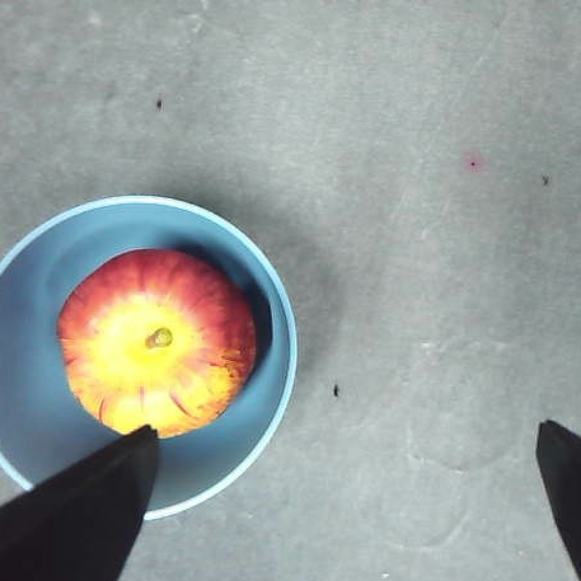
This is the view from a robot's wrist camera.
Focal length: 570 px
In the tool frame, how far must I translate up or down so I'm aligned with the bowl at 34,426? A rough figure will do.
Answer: Down by 5 centimetres
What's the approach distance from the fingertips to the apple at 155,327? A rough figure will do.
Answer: 9 centimetres
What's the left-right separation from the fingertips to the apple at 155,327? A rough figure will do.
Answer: Left by 7 centimetres
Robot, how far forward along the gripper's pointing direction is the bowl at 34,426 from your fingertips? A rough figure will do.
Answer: 9 centimetres
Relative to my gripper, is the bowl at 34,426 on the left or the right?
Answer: Left
